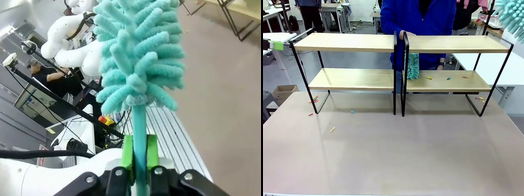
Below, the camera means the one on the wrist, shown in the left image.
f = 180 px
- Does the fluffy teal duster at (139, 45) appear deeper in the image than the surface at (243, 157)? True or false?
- False
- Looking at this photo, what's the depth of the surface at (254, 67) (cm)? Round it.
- I'd say 49 cm.
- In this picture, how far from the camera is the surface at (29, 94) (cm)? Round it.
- Its depth is about 103 cm.
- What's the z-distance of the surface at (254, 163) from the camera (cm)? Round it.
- Depth: 36 cm.
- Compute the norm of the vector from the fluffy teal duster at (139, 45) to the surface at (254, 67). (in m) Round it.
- Straight line: 0.57 m.
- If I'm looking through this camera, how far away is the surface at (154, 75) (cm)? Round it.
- Approximately 12 cm.
